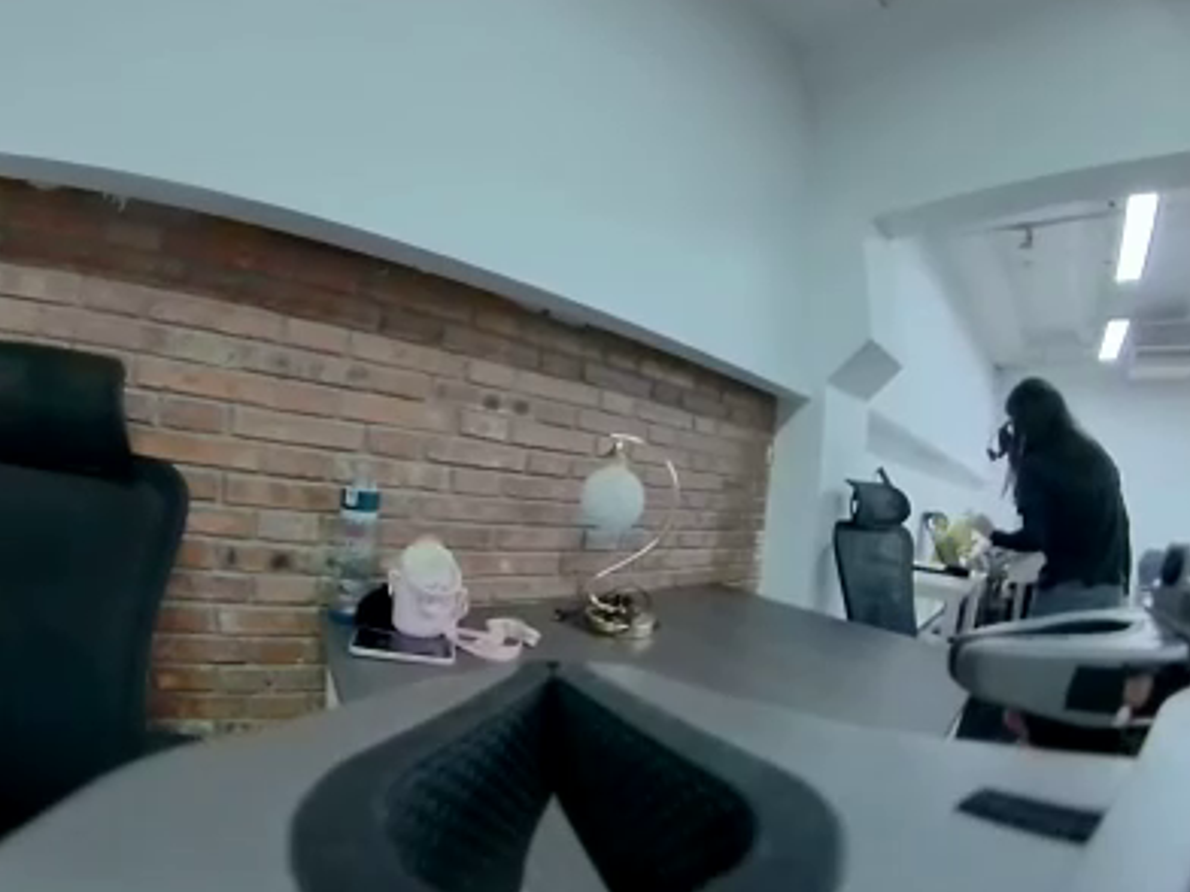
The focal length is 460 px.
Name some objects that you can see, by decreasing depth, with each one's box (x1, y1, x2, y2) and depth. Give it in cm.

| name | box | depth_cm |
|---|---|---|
| black office chair | [835, 470, 917, 634] | 135.6 |
| white table lamp | [580, 434, 680, 637] | 88.5 |
| clear plastic water bottle | [331, 479, 379, 622] | 74.3 |
| smartphone | [349, 628, 455, 664] | 66.1 |

